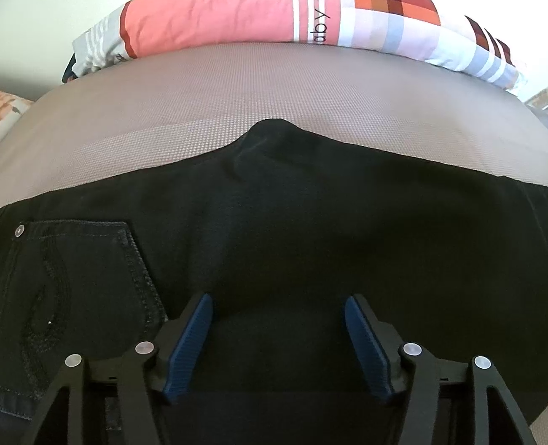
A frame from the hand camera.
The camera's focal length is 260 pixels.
Seen from the camera, point (x=347, y=28) lies at a depth of 323mm.
Point (x=323, y=143) is at a depth of 178mm.
distance from point (x=323, y=143) to point (x=180, y=406) is roughly 181mm
Point (x=382, y=30) is farther from the camera than point (x=317, y=231) by 175mm.
Point (x=180, y=406) sits 88mm from the camera.
From the camera's viewpoint, the closer of point (x=344, y=416) and point (x=154, y=216) is point (x=344, y=416).
Point (x=317, y=231) lies at a distance from point (x=344, y=416) of about 97mm.
Point (x=347, y=28) lies at a distance from point (x=154, y=216) of about 408mm.
